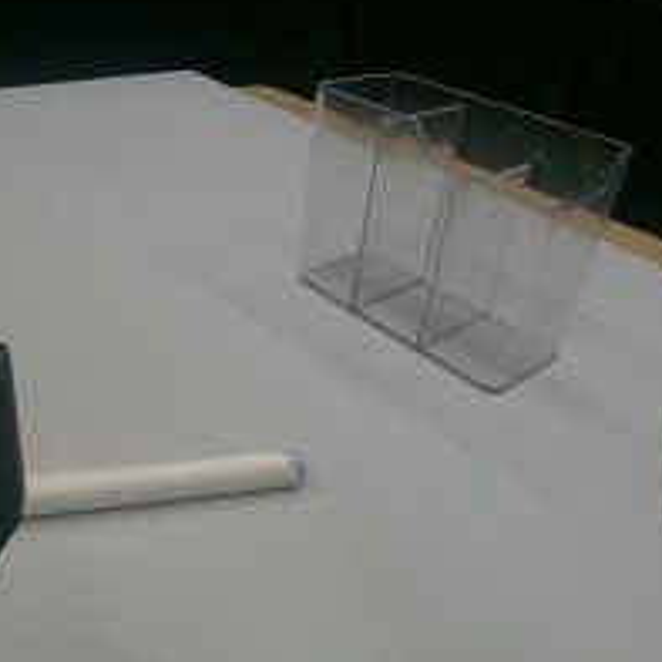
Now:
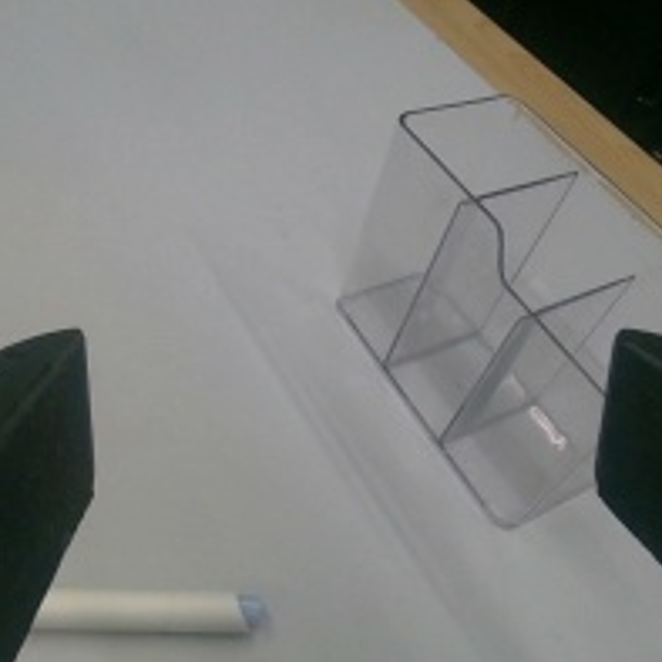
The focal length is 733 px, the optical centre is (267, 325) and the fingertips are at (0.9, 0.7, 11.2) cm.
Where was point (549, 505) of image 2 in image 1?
[526, 374]
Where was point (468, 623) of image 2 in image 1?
[489, 456]
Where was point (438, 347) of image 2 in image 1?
[393, 292]
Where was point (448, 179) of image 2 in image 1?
[371, 108]
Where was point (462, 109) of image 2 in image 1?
[363, 81]
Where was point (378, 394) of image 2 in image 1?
[355, 330]
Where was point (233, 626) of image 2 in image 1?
[286, 479]
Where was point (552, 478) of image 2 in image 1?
[525, 357]
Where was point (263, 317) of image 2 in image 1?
[237, 295]
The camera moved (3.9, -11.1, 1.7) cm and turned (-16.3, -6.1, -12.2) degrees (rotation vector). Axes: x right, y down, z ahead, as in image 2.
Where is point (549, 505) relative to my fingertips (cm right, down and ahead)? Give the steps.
Same point in image 1: (526, 374)
Lens distortion: small
Corrected for the turn = (526, 374) rotated by (16.3, 6.1, 12.2) degrees = (626, 228)
Shift in y = 228 − 505 = -277 px
Pixels from centre = 228 − 325 = -97 px
Depth = (focal length × move down − pixels from centre × move ahead) ÷ shift = (733 × (-11.1) − (-97) × 1.7) ÷ (-277) = (-8136.3 − (-164.9)) ÷ (-277) = -7971.4 ÷ (-277) = 28.8 cm
Right of the camera = (x − centre x) × depth ÷ focal length = (549 − 267) × 28.8 ÷ 733 = 11.1 cm
Down from the camera = (y − centre y) × depth ÷ focal length = (505 − 325) × 28.8 ÷ 733 = 7.1 cm
From the fingertips = (right, down, depth) − fingertips = (11.1, 7.1, 28.8) − (0.9, 0.7, 11.2) = (10.2, 6.4, 17.6) cm
Would the fingertips close on that exact spot? no
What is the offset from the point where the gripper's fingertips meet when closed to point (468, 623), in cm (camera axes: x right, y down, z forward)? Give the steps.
Same point in image 1: (489, 456)
Lens distortion: small
Corrected for the turn = (489, 456) rotated by (16.3, 6.1, 12.2) degrees = (560, 301)
Shift in y = 301 − 623 = -322 px
Pixels from centre = 301 − 325 = -24 px
Depth = (focal length × move down − pixels from centre × move ahead) ÷ shift = (733 × (-11.1) − (-24) × 1.7) ÷ (-322) = (-8136.3 − (-40.8)) ÷ (-322) = -8095.5 ÷ (-322) = 25.1 cm
Right of the camera = (x − centre x) × depth ÷ focal length = (468 − 267) × 25.1 ÷ 733 = 6.9 cm
Down from the camera = (y − centre y) × depth ÷ focal length = (623 − 325) × 25.1 ÷ 733 = 10.2 cm
From the fingertips = (right, down, depth) − fingertips = (6.9, 10.2, 25.1) − (0.9, 0.7, 11.2) = (6.0, 9.5, 13.9) cm
Would the fingertips close on that exact spot? no
